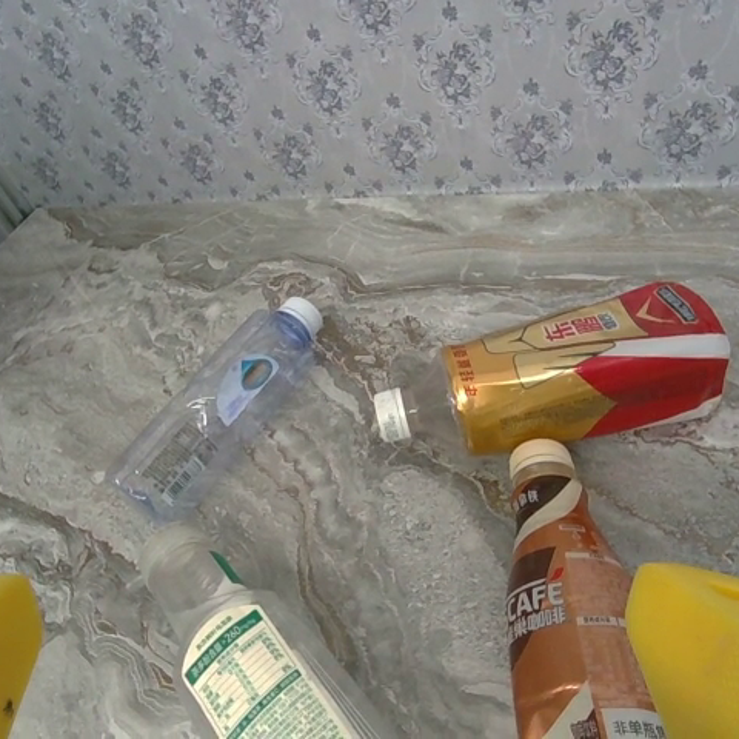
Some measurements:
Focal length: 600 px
the bluish bottle lateral offset from jaws: 7 centimeters to the left
the bluish bottle forward offset from the gripper tips along the approach axis: 26 centimeters
